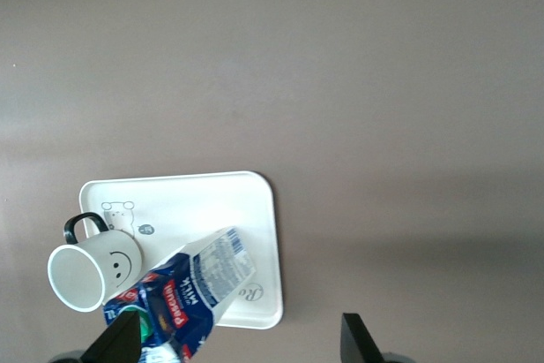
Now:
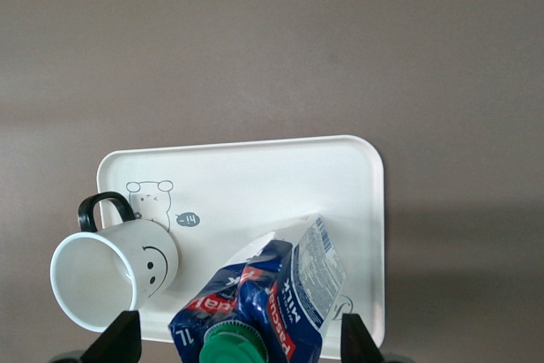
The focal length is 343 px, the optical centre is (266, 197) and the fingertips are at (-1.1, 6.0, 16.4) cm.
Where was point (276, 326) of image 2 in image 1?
[171, 307]
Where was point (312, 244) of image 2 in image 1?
[219, 250]
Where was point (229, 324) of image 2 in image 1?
[130, 307]
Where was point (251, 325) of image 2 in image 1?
[141, 307]
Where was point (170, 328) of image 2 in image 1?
[103, 310]
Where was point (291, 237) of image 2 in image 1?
[194, 248]
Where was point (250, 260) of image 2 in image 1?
[156, 269]
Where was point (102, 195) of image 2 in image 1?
[82, 215]
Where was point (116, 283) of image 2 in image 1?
[94, 279]
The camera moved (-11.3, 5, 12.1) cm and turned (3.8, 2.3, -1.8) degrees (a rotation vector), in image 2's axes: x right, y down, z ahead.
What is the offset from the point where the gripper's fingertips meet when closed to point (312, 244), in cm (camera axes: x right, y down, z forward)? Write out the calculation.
Same point in image 1: (219, 250)
Lens distortion: small
With the camera's turn undone = (219, 250) rotated by (-3.8, -2.3, 1.8) degrees = (202, 272)
Disparity in x = 202 - 312 = -110 px
Pixels from centre = 202 - 266 = -64 px
Depth = (focal length · move right - pixels from centre · move ahead) / disparity = (343 · (-11.3) - (-64) · 12.1) / (-110) = (-3875.9 - (-774.4)) / (-110) = -3101.5 / (-110) = 28.2 cm
Right of the camera = (x - centre x) · depth / focal length = (312 - 266) · 28.2 / 343 = 3.8 cm
Down from the camera = (y - centre y) · depth / focal length = (244 - 197) · 28.2 / 343 = 3.9 cm
From the fingertips = (right, down, depth) - fingertips = (3.8, 3.9, 28.2) - (-1.1, 6.0, 16.4) = (4.9, -2.1, 11.8) cm
Between the fingers? no
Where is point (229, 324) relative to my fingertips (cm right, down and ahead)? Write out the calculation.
Same point in image 1: (130, 307)
Lens distortion: small
With the camera's turn undone = (130, 307) rotated by (-3.8, -2.3, 1.8) degrees = (106, 330)
Disparity in x = 106 - 229 = -123 px
Pixels from centre = 106 - 266 = -160 px
Depth = (focal length · move right - pixels from centre · move ahead) / disparity = (343 · (-11.3) - (-160) · 12.1) / (-123) = (-3875.9 - (-1936)) / (-123) = -1939.9 / (-123) = 15.8 cm
Right of the camera = (x - centre x) · depth / focal length = (229 - 266) · 15.8 / 343 = -1.7 cm
Down from the camera = (y - centre y) · depth / focal length = (324 - 197) · 15.8 / 343 = 5.9 cm
From the fingertips = (right, down, depth) - fingertips = (-1.7, 5.9, 15.8) - (-1.1, 6.0, 16.4) = (-0.6, -0.1, -0.6) cm
Between the fingers? yes
